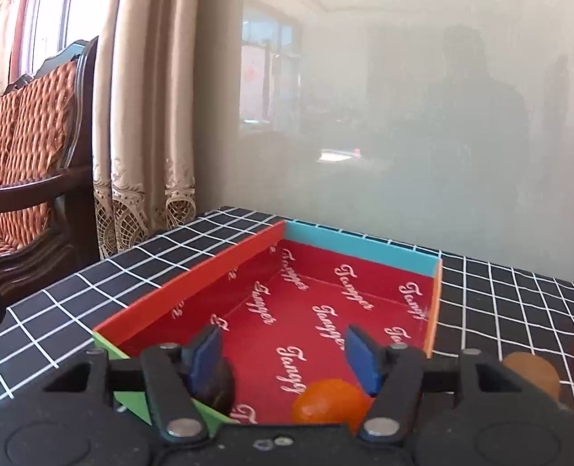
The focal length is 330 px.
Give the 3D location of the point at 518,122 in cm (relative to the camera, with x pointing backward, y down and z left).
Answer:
(-38.3, -16.7, -33.8)

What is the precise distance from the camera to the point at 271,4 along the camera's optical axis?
1.645ft

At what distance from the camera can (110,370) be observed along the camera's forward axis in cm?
7.6

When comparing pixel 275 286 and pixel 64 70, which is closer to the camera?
pixel 275 286

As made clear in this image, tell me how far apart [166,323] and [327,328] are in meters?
0.13

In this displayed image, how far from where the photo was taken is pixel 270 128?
57.1cm

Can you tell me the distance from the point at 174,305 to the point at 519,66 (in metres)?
0.53

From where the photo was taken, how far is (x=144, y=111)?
543 millimetres

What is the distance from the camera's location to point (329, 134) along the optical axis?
0.53 meters

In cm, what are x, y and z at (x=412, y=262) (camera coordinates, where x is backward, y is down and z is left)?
(-29.4, 2.6, -11.6)

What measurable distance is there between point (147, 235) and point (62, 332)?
1.309 ft

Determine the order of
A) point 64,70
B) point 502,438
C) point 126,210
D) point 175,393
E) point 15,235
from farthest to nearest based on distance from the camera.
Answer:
1. point 15,235
2. point 64,70
3. point 126,210
4. point 175,393
5. point 502,438

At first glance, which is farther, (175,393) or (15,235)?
(15,235)

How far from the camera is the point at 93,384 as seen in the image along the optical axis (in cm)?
6.5

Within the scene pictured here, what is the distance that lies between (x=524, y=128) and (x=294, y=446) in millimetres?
517

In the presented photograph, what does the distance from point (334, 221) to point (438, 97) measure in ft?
0.88

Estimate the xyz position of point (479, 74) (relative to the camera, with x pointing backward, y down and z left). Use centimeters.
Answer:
(-39.3, -23.8, -28.1)

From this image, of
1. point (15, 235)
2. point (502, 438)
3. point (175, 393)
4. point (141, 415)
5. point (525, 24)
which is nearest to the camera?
point (502, 438)

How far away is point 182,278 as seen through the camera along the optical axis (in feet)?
0.72

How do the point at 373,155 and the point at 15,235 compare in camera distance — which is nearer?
the point at 373,155

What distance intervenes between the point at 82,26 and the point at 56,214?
0.84m

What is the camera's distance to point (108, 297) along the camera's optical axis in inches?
11.21

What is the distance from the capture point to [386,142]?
0.49 m
